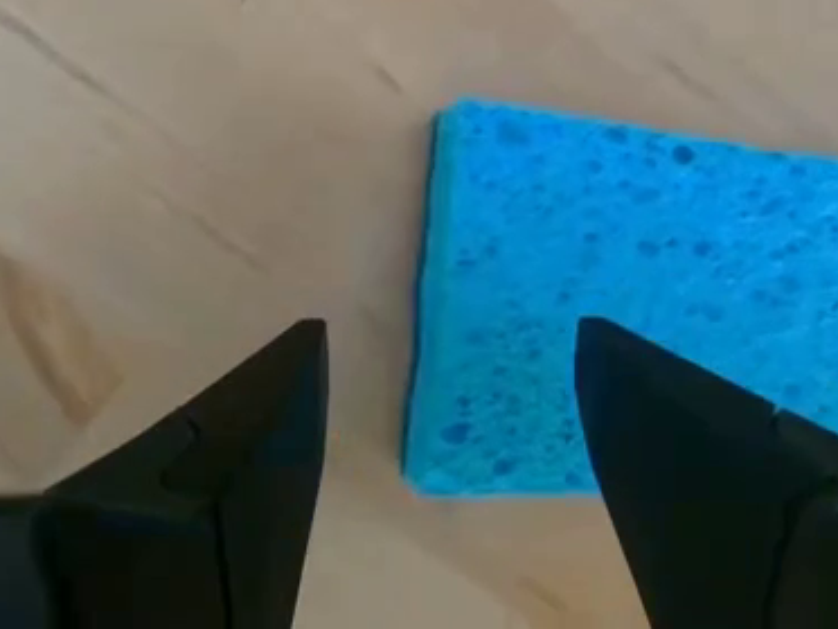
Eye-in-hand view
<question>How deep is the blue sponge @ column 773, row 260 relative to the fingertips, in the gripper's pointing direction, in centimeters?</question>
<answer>2.0cm</answer>
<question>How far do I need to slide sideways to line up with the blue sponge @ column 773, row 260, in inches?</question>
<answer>Right by 2.2in</answer>
